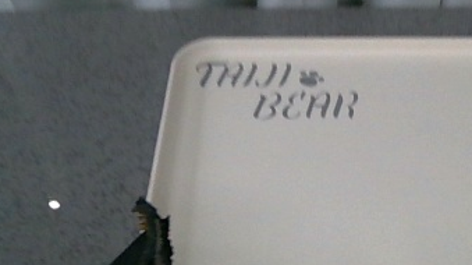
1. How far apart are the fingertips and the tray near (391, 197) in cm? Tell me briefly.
Distance from the fingertips to the tray near (391, 197): 31.0 centimeters.
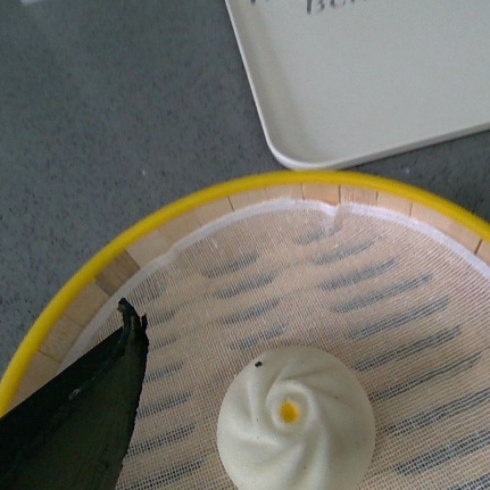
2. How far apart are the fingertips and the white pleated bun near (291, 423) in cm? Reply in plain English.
Distance from the fingertips to the white pleated bun near (291, 423): 6.0 centimeters.
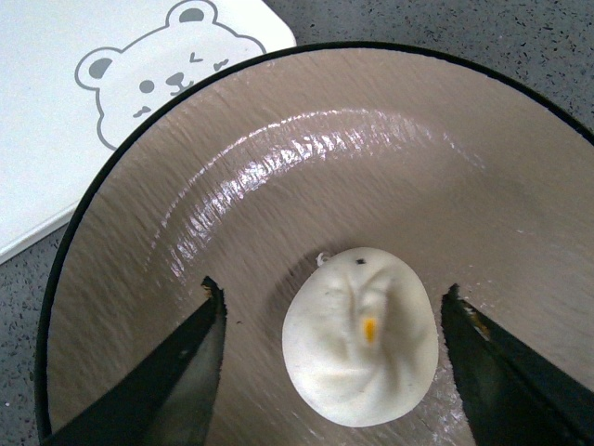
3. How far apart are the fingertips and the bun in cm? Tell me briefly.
Distance from the fingertips to the bun: 2.4 centimeters.
